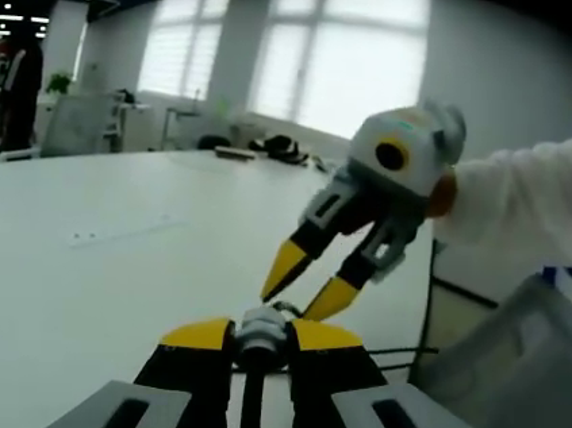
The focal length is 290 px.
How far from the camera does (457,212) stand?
25.9 centimetres

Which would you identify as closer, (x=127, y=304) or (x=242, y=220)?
(x=127, y=304)

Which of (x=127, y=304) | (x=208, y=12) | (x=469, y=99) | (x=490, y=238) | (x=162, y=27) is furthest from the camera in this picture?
(x=162, y=27)

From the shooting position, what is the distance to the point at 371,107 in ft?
7.52

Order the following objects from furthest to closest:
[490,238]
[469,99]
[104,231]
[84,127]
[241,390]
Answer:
[469,99], [84,127], [104,231], [241,390], [490,238]

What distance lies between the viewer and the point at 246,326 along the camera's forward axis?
0.10 metres

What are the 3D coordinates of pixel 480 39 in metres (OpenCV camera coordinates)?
(1.691, -1.389, 1.646)

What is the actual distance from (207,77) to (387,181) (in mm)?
3368

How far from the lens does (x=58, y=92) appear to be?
2.27m

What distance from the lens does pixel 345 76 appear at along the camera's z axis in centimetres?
232.3

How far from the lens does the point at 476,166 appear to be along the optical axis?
25.3 cm

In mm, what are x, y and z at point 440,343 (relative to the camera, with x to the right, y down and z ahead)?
(1120, 943, 1690)

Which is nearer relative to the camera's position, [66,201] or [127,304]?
[127,304]

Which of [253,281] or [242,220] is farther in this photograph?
[242,220]

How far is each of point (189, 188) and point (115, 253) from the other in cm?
44.4

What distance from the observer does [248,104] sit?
284.1 cm

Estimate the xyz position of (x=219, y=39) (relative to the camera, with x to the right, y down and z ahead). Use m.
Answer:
(-0.741, -2.032, 2.828)

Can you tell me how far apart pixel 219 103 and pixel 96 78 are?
3.44 meters

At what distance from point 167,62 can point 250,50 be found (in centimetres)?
142.3

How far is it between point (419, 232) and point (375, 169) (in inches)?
37.81

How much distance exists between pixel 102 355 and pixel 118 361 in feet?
0.07

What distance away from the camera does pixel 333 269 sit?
625mm

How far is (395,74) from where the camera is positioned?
211.4 centimetres
